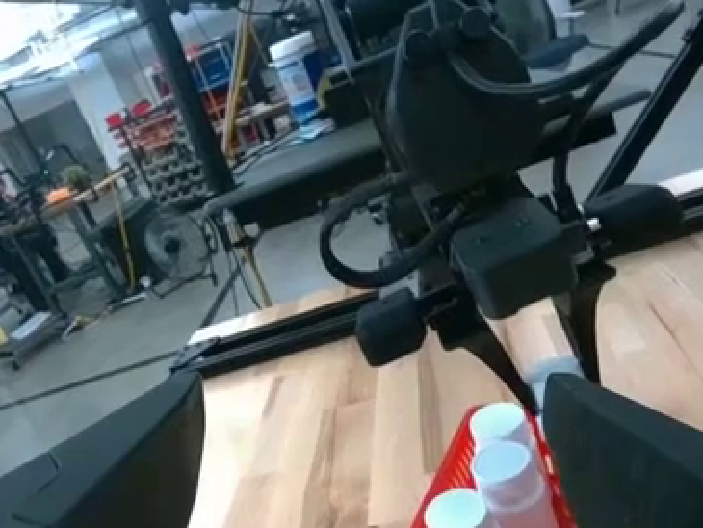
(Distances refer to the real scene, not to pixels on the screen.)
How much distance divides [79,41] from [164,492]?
5206 millimetres

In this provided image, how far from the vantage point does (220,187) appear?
3.665 feet

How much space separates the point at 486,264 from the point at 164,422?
0.23m

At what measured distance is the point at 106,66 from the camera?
182.12 inches

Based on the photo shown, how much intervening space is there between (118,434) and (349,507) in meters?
0.44

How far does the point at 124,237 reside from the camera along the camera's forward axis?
12.475 feet

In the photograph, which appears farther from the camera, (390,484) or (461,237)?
(390,484)

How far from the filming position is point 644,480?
0.258ft

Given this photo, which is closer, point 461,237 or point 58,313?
point 461,237

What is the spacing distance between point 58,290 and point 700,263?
4031 millimetres

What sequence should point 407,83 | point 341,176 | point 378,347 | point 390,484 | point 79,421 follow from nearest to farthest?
point 407,83 → point 378,347 → point 390,484 → point 341,176 → point 79,421

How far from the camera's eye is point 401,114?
10.52 inches

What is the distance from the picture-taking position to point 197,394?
97 mm

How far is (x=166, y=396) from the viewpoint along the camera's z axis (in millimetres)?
92

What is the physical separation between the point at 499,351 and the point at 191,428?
0.979 feet

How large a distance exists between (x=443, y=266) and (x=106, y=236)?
390.2 cm

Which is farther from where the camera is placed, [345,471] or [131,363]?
[131,363]

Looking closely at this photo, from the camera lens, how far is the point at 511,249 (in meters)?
0.29

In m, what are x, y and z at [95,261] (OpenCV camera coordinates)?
(-1.629, -0.018, 3.879)

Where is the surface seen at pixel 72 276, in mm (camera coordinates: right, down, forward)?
(-1838, 82, 4001)

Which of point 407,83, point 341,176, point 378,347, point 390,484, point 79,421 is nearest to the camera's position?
point 407,83

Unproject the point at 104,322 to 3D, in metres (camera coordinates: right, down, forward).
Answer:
(-1.581, 0.376, 3.900)

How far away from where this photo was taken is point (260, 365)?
2.548ft
